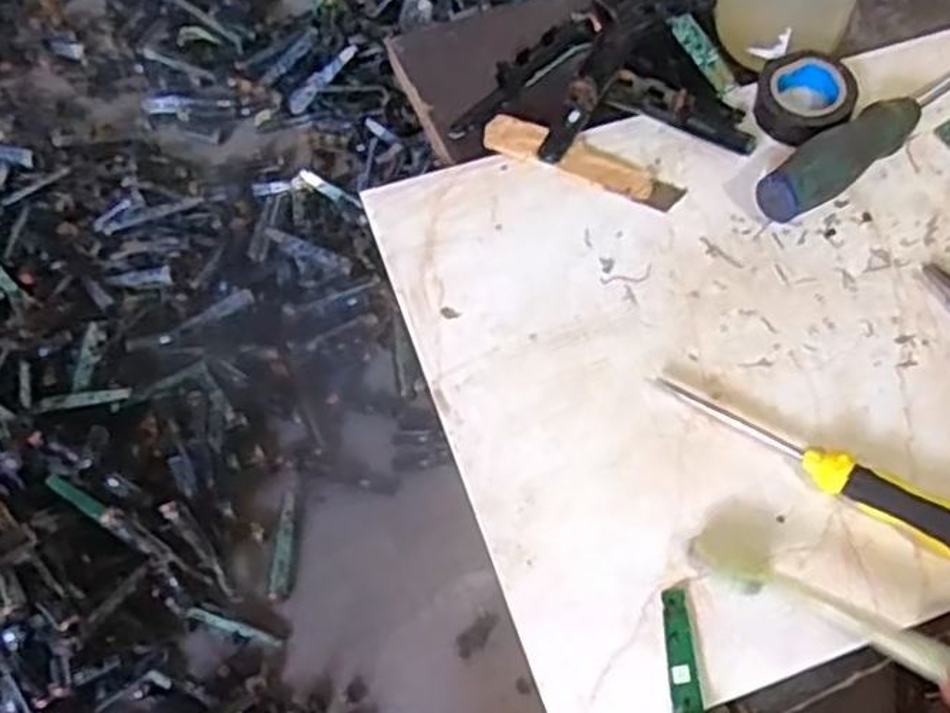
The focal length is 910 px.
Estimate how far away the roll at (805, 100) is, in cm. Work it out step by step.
Edges: (754, 99), (857, 99)
True size ≈ 5.6 cm
Size in the image = 857 − 754 = 103 px
Distance from the camera = focal length × true size ÷ size in the image = 910 × 5.6 ÷ 103 = 49.5 cm
